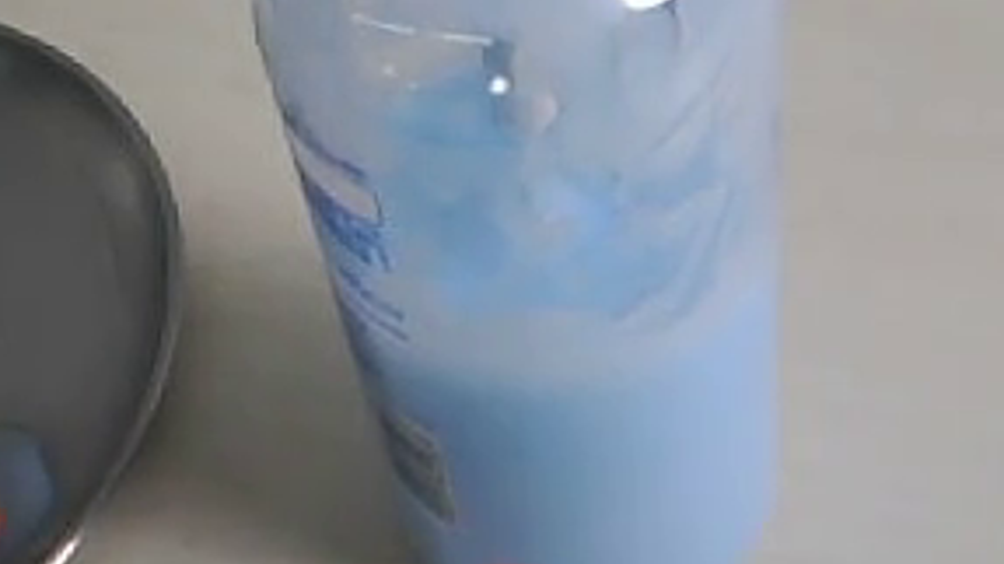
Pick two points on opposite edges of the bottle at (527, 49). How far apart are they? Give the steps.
Actual size: about 8.3 cm
Endpoints: (260, 49), (778, 49)
Apparent size = 778 - 260 = 518 px
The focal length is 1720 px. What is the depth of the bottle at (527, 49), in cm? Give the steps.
Distance = focal length * actual size / apparent size = 1720 * 8.3 / 518 = 27.6 cm
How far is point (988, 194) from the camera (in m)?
0.45
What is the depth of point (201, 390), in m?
0.44
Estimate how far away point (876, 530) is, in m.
0.39
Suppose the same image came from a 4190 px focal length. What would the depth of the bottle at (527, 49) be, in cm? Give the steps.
Distance = focal length * actual size / apparent size = 4190 * 8.3 / 518 = 67.1 cm
